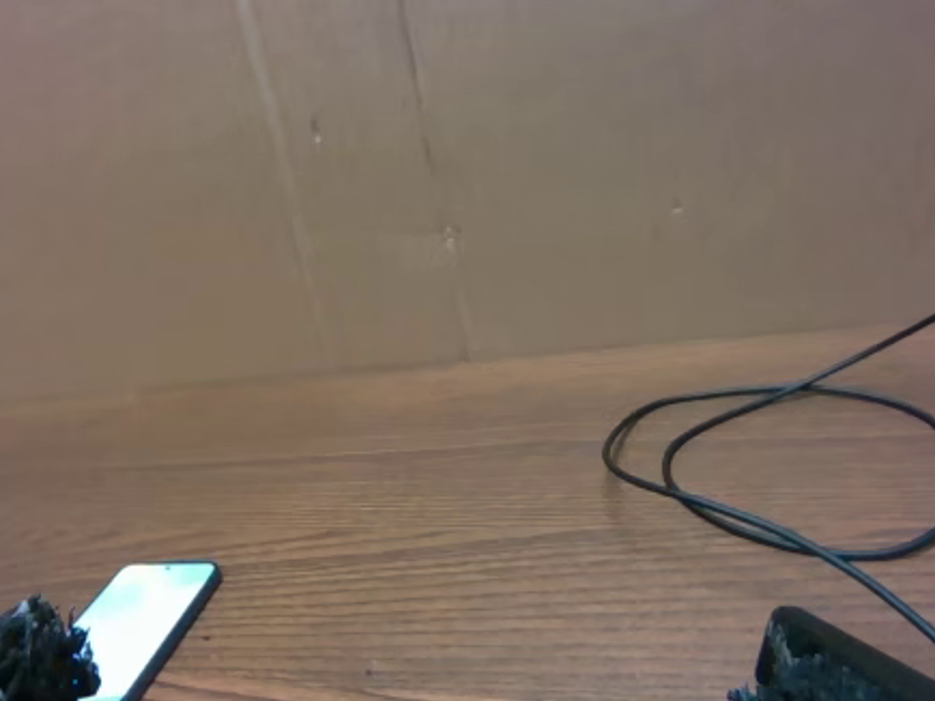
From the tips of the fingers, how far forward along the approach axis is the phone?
Around 0.231 metres forward.
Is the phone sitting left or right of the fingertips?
I'd say left.
